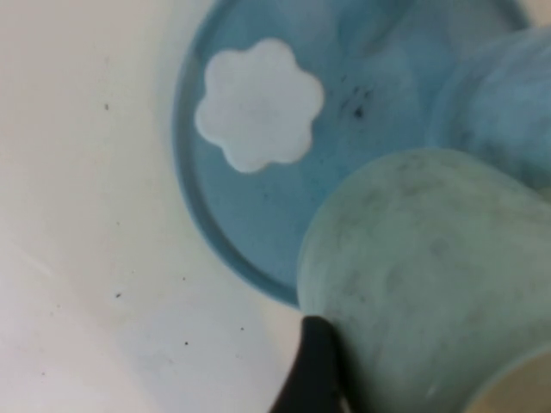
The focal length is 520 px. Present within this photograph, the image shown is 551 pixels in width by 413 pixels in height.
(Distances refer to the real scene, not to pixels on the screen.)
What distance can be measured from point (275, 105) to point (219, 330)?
128 mm

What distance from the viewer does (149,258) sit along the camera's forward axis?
0.290m

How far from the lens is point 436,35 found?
0.883 feet

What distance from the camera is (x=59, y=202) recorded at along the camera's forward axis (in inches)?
11.27

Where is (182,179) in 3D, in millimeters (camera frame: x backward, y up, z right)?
(-282, 21, -50)

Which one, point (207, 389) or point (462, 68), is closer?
point (462, 68)

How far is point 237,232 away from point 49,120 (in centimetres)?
11.6

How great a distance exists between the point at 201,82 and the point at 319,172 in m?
0.079

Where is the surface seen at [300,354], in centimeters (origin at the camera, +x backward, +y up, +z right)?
(-9.8, -2.6, 0.5)

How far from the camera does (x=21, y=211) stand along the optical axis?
0.942 ft

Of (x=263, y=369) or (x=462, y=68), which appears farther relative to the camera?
(x=263, y=369)

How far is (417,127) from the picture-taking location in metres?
0.276

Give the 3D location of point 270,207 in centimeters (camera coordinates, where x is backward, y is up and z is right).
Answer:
(-28.4, 0.5, -0.2)

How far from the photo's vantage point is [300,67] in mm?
272

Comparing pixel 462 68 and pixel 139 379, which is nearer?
pixel 462 68

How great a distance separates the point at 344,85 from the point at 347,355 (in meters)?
0.198

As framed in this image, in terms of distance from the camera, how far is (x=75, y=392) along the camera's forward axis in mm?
299

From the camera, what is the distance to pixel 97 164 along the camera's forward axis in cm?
28.3

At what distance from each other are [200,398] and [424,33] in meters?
0.232

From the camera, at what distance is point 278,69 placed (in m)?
0.269
